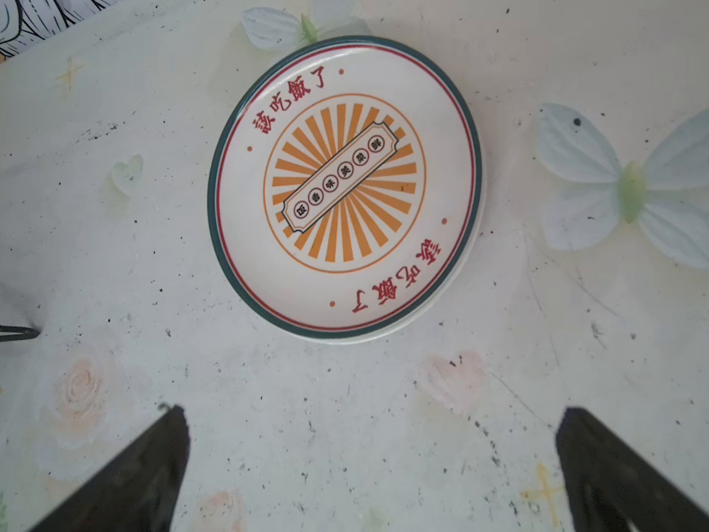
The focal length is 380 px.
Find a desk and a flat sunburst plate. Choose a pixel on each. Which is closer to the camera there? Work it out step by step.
Desk: at (663, 382), depth ≈ 18.8 cm
Flat sunburst plate: at (347, 190), depth ≈ 24.6 cm
Comparison: 18.8 < 24.6
Answer: desk
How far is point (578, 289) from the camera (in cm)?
20.7
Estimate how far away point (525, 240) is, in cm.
21.9
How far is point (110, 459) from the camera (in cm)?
27.0
